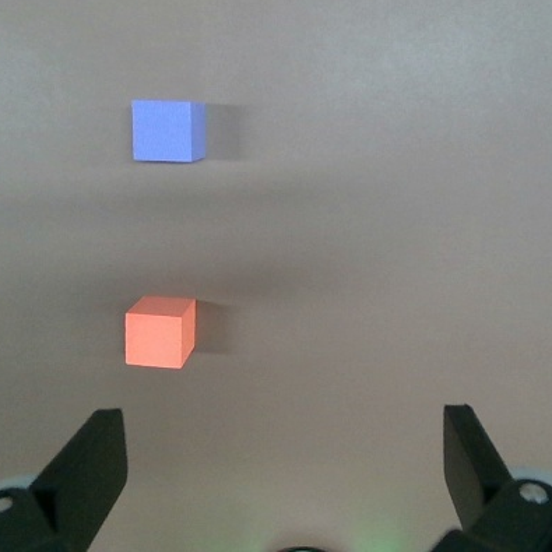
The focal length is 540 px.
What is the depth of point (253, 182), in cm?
60.6
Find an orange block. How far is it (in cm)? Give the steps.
Position in the image: (161, 333)
Endpoints: (125, 333), (197, 333)
Span in the image = 197 − 125 = 72 px
Real span ≈ 8.2 cm
Distance from the camera = focal length × real span ÷ span in the image = 540 × 8.2 ÷ 72 = 61.5 cm
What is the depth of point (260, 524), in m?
0.697
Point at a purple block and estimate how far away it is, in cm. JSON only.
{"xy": [168, 133], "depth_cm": 53.7}
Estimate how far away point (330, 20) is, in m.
0.567
